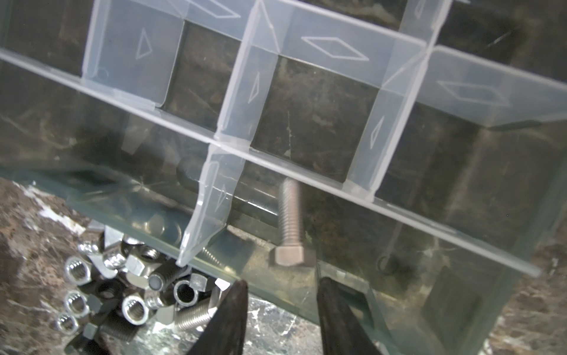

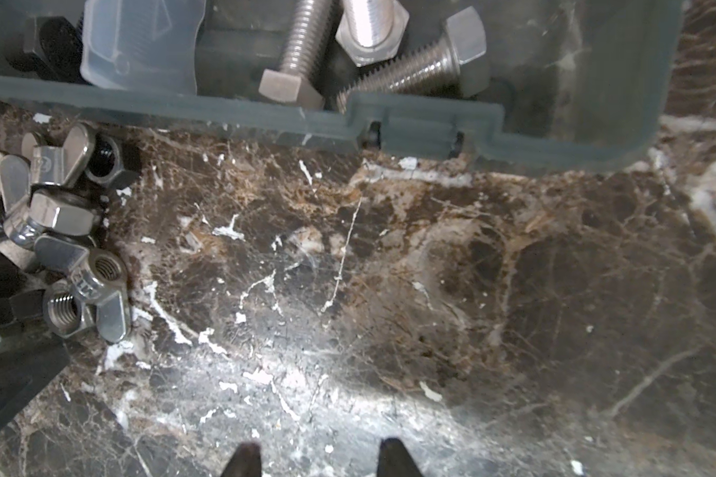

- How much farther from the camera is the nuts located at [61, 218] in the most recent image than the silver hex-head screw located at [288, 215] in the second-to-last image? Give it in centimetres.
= 2.5
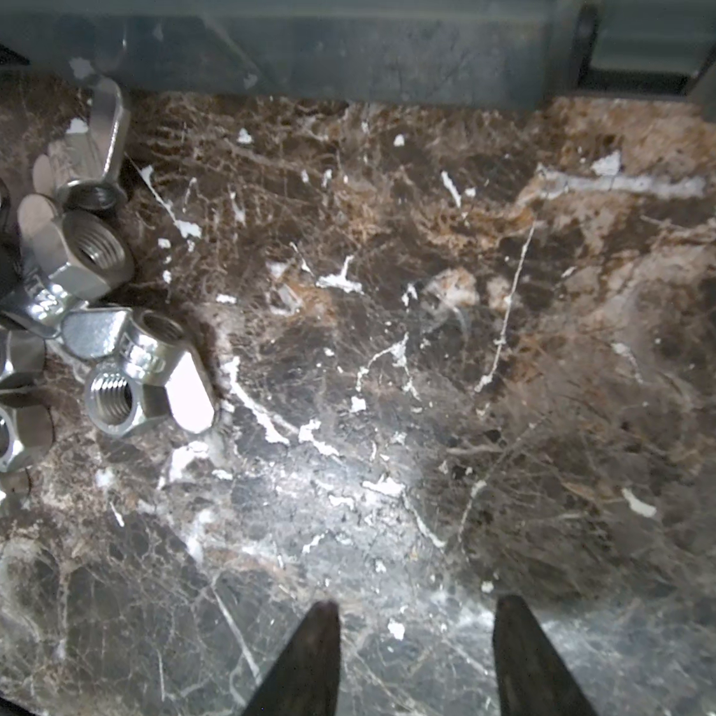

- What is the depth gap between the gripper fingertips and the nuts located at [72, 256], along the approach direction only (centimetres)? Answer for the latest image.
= 7.2
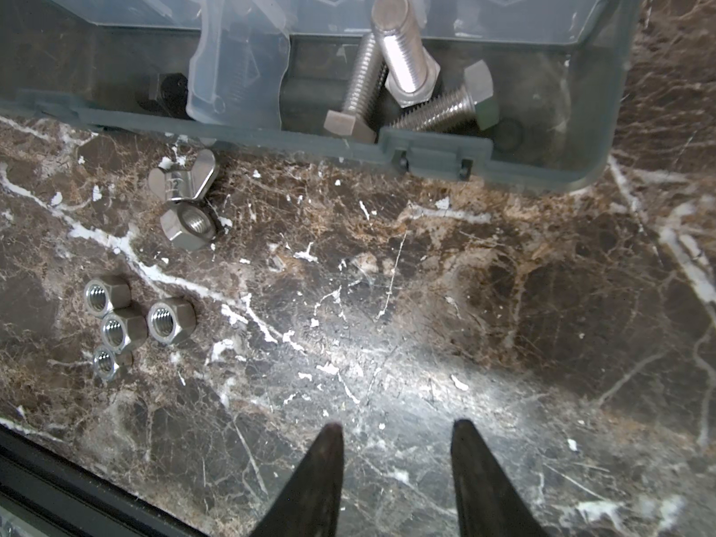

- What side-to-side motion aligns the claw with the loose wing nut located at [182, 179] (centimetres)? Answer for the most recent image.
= left 12.0
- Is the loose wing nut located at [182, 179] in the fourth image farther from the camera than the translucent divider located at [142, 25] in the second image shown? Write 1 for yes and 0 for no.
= 1
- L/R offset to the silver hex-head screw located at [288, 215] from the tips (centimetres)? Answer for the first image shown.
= right 0.5
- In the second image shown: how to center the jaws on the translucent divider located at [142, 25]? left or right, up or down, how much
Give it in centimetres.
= left 5.7 / up 9.9
